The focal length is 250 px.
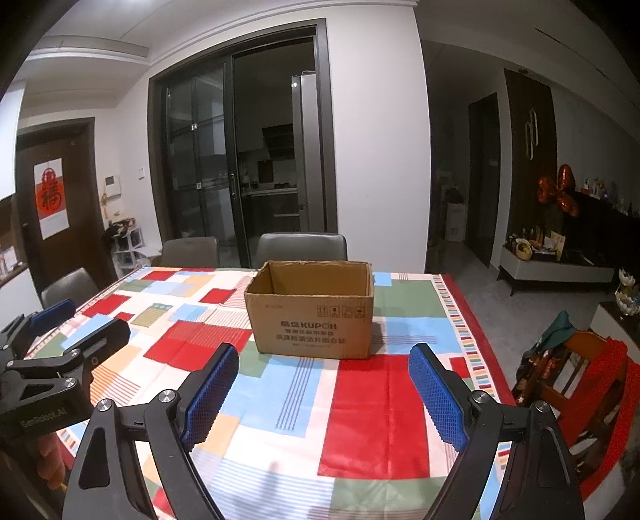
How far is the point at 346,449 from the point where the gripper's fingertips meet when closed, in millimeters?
272

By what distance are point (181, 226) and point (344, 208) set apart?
1.440m

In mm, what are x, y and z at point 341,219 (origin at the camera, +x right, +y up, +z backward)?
(114, 360, -1540)

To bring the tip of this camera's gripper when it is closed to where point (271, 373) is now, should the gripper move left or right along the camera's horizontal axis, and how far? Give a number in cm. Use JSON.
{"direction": "left", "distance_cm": 10.3}

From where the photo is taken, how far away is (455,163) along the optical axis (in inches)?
117.75

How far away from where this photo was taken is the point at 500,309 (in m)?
1.716

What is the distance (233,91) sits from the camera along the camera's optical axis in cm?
134.4

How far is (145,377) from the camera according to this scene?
40.4 cm

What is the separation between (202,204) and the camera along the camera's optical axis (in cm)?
175.7

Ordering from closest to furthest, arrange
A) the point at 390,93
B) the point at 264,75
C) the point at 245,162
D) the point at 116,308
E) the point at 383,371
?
the point at 383,371, the point at 116,308, the point at 390,93, the point at 264,75, the point at 245,162

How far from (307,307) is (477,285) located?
2316mm

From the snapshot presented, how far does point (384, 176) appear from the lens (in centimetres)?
137.4

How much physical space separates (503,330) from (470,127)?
9.022ft

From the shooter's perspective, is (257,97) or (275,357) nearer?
(275,357)

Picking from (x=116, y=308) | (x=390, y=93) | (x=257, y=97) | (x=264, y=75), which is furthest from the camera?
(x=257, y=97)

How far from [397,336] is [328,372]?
0.182 meters

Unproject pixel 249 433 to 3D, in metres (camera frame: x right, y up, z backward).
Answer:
(-0.118, -0.247, -0.319)

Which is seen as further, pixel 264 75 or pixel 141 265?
pixel 264 75

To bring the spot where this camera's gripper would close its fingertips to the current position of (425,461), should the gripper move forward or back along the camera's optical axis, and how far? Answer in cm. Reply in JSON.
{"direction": "forward", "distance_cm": 12.6}

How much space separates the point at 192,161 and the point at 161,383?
1813mm

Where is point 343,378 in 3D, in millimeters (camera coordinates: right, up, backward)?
(36, -189, -427)

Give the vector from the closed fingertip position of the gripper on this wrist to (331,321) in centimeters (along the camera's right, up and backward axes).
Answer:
(1.1, -4.4, -29.8)

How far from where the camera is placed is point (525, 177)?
1689 mm

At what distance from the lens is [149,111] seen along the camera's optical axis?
1.338 m

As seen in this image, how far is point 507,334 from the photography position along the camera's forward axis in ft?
4.679

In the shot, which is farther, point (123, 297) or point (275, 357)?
point (123, 297)

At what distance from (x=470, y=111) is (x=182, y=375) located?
3.908 metres
